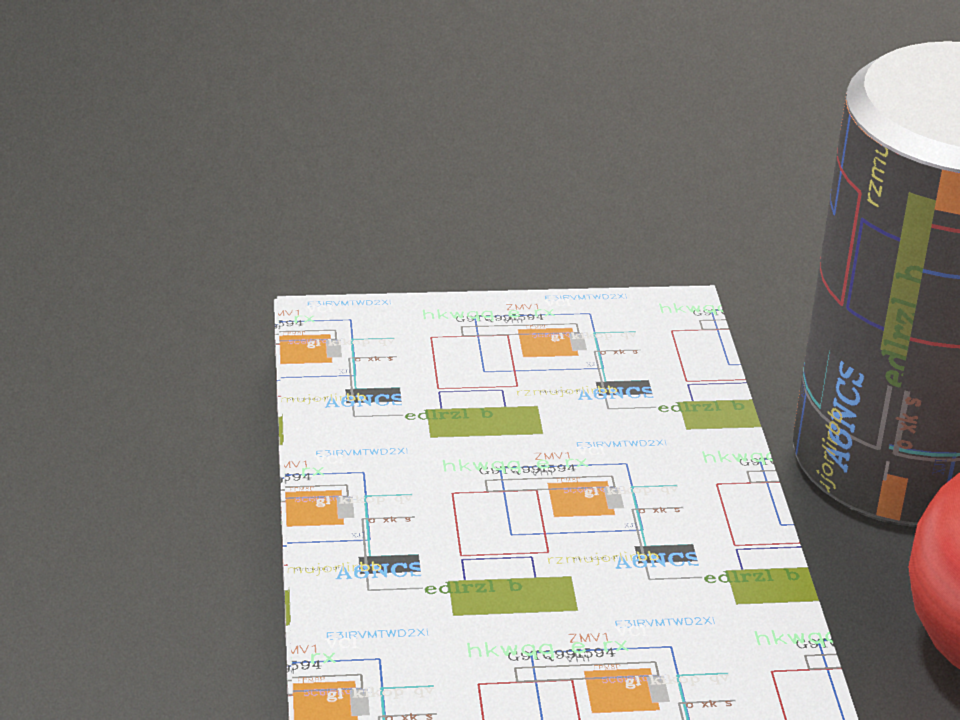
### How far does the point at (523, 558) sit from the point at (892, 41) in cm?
about 36.8 cm

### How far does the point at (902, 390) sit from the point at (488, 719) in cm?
about 14.9 cm

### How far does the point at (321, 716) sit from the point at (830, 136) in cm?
about 35.8 cm

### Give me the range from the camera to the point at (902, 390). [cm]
about 57.0 cm

